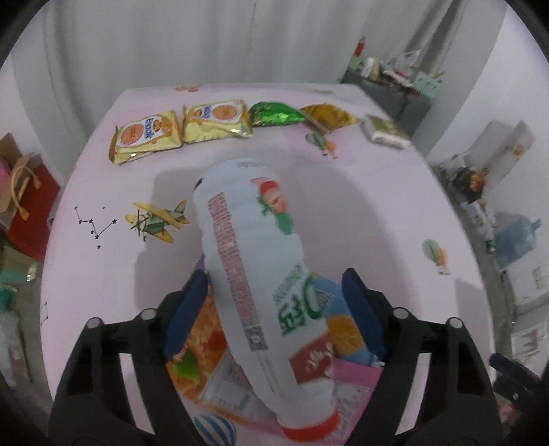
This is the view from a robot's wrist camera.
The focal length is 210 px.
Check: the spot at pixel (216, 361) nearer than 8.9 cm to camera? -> No
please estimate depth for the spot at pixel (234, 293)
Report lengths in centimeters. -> 10.3 cm
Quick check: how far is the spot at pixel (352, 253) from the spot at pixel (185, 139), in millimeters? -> 235 mm
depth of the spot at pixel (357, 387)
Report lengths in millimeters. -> 123 mm
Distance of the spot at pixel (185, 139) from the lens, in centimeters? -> 23.7 cm
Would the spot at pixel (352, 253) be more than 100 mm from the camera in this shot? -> Yes
